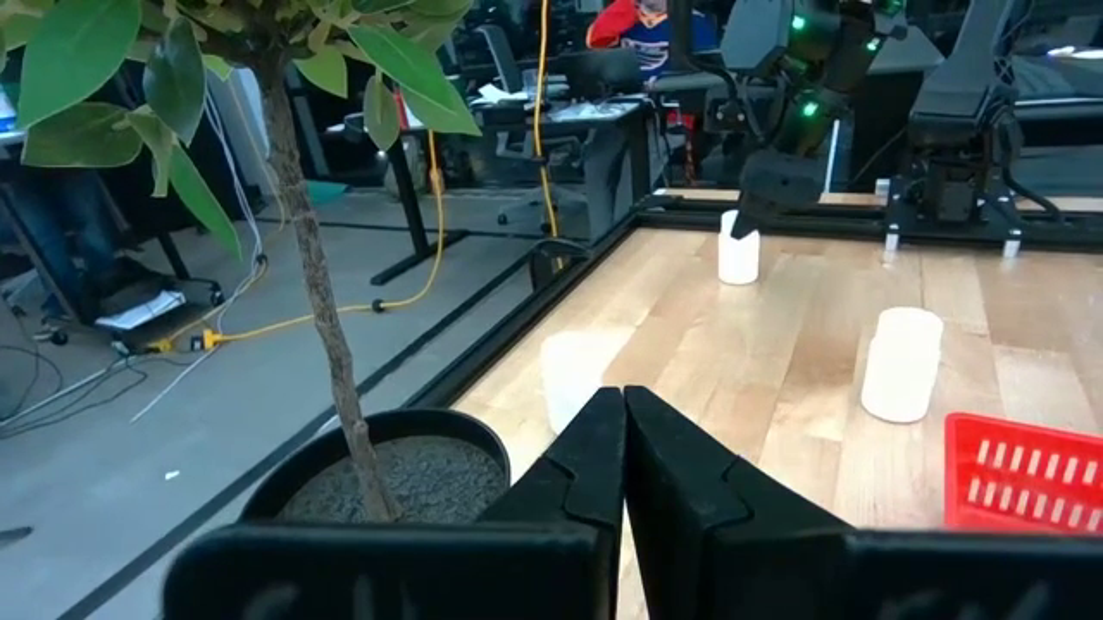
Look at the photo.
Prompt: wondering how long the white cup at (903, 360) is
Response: Roughly 75 mm

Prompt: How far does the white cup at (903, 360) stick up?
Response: Roughly 68 mm

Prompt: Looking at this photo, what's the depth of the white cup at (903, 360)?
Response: Roughly 348 mm

